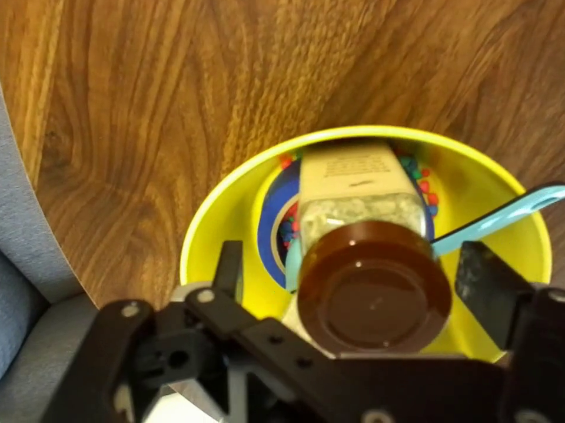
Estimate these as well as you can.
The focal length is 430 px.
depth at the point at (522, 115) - 22.9 centimetres.
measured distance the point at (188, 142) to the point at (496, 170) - 15.8 centimetres.
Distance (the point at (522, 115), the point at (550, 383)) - 18.6 centimetres.
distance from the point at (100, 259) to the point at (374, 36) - 22.5 centimetres.
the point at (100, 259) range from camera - 29.7 centimetres.
